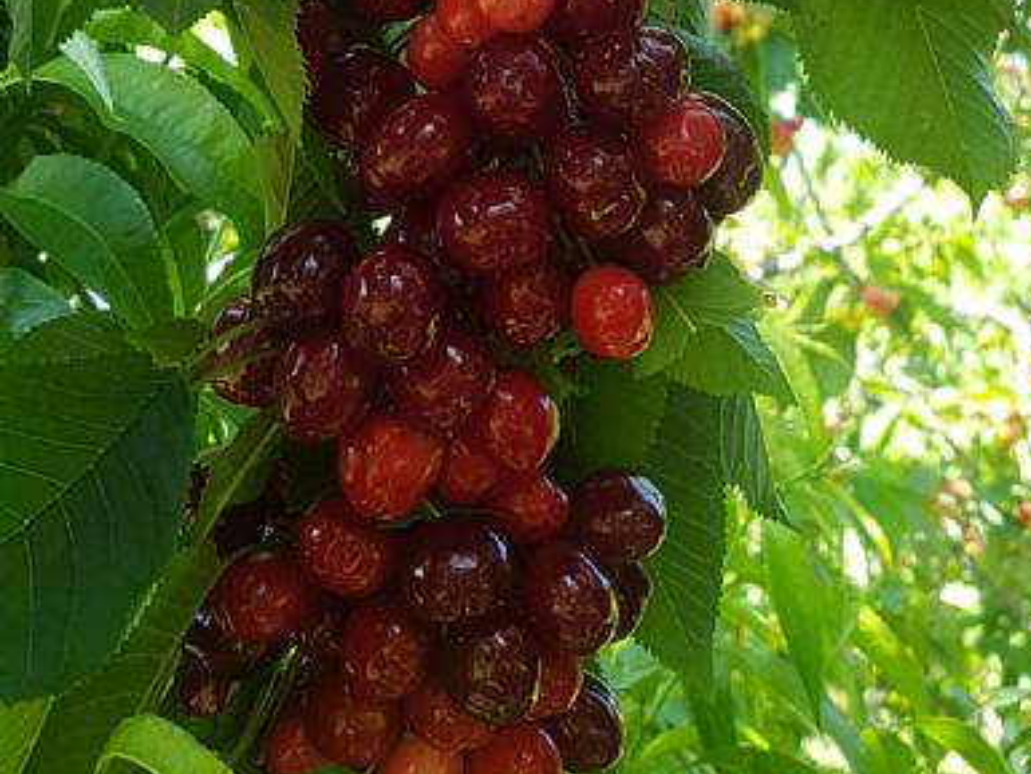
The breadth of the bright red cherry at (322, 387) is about 2.0 cm.
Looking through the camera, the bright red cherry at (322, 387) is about 48.9 cm away.
